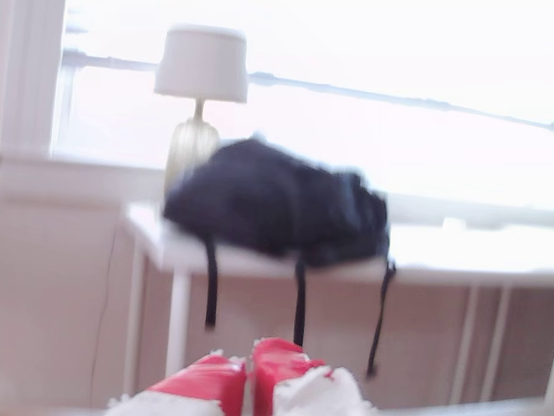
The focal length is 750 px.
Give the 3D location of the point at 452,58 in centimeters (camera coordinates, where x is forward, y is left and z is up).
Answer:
(208.7, -52.6, 43.8)

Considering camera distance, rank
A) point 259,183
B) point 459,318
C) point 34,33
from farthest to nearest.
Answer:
point 459,318
point 34,33
point 259,183

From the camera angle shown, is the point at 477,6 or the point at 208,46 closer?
the point at 208,46

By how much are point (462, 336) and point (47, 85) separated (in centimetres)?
144.1

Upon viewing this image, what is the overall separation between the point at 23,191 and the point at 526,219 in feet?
4.930

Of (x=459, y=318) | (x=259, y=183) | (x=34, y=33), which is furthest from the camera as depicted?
(x=459, y=318)

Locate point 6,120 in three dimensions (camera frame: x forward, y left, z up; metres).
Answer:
(1.770, 0.674, 0.224)

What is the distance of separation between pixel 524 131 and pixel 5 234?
5.110 ft

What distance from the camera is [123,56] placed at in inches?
72.65

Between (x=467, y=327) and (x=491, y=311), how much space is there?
0.319 feet

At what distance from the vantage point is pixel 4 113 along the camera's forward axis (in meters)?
1.766

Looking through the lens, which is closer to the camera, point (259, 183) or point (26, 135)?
point (259, 183)

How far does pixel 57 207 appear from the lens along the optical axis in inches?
72.58

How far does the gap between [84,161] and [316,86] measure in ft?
2.121

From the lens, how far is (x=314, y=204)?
1389 millimetres

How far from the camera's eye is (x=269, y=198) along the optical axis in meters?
1.365

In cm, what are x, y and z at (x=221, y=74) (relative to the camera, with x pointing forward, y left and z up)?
(156.1, 11.4, 28.4)

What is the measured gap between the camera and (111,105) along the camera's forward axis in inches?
73.00

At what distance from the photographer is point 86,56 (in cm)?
181.1

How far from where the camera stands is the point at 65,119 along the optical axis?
183.0 centimetres

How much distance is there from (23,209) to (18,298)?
9.43 inches

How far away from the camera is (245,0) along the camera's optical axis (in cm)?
190.0
